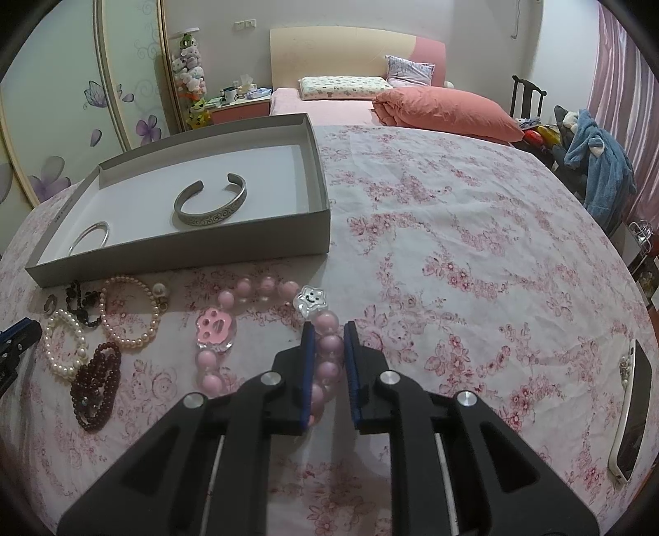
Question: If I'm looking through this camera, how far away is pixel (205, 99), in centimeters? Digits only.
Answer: 159.4

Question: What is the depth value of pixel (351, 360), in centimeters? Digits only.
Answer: 9.1

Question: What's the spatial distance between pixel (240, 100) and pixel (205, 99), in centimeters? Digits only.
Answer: 42.6

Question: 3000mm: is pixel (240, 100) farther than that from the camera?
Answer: No.

